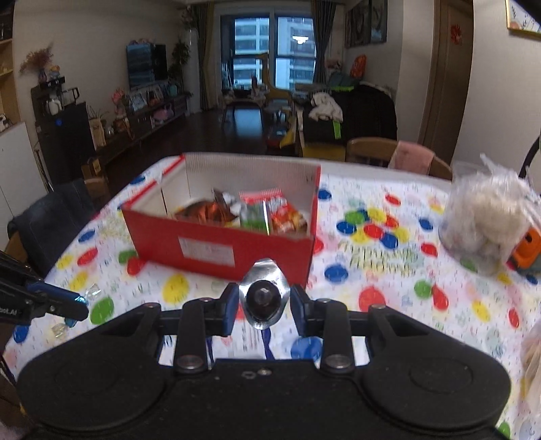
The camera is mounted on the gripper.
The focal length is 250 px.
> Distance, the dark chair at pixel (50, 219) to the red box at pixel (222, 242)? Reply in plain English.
~0.56 m
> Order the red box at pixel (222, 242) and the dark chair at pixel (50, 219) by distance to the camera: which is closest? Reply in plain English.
Going with the red box.
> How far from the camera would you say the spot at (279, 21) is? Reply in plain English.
3.59 m.
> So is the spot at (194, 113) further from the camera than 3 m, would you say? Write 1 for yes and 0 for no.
1
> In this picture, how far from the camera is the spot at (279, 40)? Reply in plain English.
Looks like 3.86 m.
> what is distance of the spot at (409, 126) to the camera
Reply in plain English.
Approximately 1.88 m.
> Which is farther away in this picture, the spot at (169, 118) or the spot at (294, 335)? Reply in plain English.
The spot at (169, 118), by depth.
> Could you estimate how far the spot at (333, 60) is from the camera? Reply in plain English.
Depth: 3.76 m.
